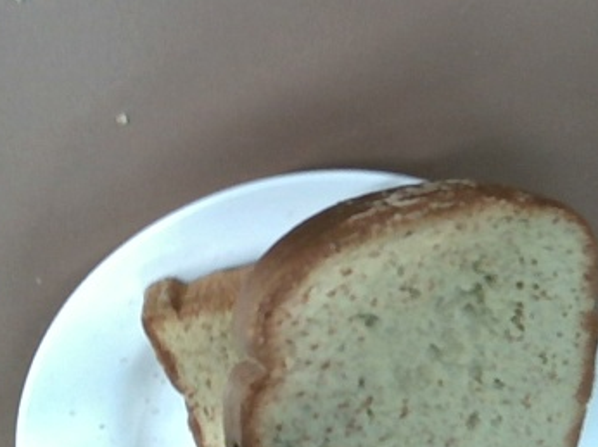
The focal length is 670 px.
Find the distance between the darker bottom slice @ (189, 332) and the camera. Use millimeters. That's 221 mm.
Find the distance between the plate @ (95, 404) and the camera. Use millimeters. That's 240 mm.
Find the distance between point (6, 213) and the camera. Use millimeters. That's 243 mm.
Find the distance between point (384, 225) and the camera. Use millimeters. That's 148 mm.
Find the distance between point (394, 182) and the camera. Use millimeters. That's 219 mm.
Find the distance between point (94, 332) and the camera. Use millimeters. That's 227 mm.
